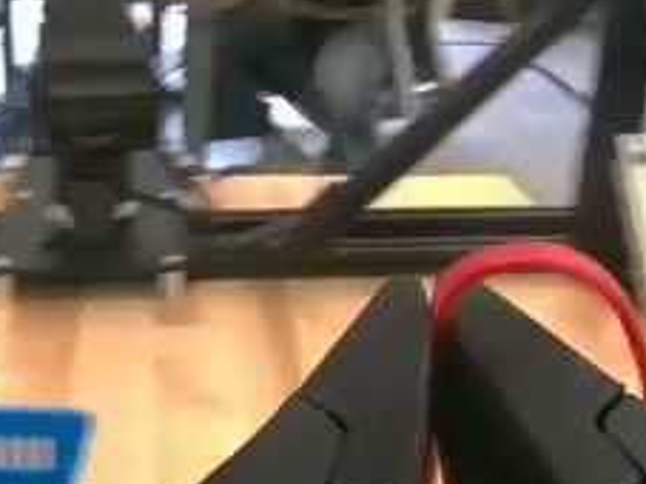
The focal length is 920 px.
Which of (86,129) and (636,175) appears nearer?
(86,129)

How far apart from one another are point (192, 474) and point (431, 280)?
0.262m

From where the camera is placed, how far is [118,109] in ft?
1.873

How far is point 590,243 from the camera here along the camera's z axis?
67.8 cm

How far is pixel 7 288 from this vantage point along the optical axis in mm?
609

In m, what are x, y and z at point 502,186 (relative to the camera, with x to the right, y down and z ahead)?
(0.156, -0.049, 0.798)

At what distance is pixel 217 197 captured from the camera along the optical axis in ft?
2.423

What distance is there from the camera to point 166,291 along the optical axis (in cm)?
61.4

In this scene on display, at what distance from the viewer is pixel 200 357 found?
0.554 m

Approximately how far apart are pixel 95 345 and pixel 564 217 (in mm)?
358

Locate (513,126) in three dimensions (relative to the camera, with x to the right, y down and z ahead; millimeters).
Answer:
(659, -401, 3143)

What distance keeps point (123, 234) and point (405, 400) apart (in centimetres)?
56.9

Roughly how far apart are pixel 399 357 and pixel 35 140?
1.811 ft

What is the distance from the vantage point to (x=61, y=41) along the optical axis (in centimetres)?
54.6

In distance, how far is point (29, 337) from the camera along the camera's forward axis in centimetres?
56.3
